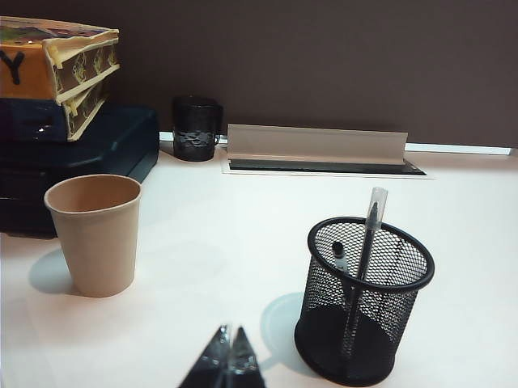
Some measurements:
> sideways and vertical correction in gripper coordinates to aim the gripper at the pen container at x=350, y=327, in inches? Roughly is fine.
In the gripper's own frame, pointing the fingers straight at the pen container at x=350, y=327 calls for a shift of 3 inches to the right and 5 inches down.
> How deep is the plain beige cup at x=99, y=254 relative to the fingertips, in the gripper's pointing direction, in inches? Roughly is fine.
Roughly 7 inches.
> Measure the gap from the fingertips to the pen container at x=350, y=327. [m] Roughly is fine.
The fingertips are 0.19 meters from the pen container at x=350, y=327.
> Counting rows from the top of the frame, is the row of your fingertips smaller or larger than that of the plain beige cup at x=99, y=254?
The row number is larger for the fingertips.
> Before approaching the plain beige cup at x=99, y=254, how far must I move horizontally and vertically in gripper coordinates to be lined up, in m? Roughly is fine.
Aligning the claw with the plain beige cup at x=99, y=254 in the gripper's own frame takes 0.13 meters to the left and 0.11 meters down.
